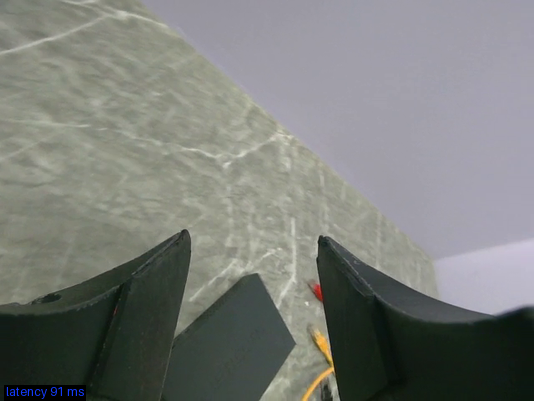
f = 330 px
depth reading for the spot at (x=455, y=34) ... 41.8 centimetres.
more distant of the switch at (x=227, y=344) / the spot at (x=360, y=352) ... The switch at (x=227, y=344).
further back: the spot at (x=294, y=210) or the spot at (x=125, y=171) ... The spot at (x=294, y=210).
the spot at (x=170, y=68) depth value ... 41.6 centimetres.
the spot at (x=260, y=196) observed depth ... 46.6 centimetres.
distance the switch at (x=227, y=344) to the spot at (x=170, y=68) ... 33.6 centimetres.
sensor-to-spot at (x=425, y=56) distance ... 44.8 centimetres.
